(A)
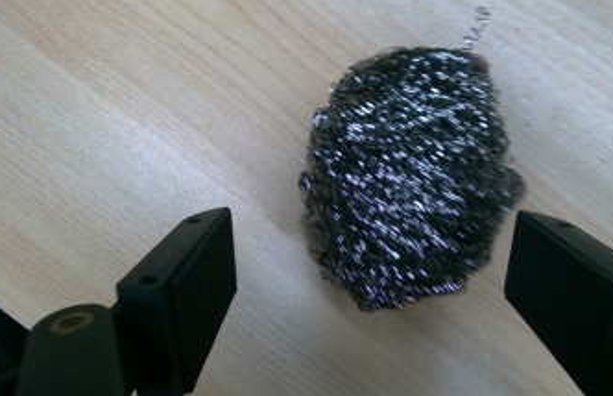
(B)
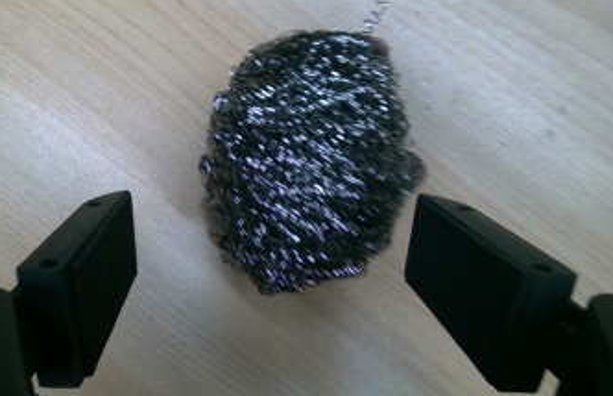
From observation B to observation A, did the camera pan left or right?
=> Left.
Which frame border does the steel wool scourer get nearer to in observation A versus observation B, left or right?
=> Right.
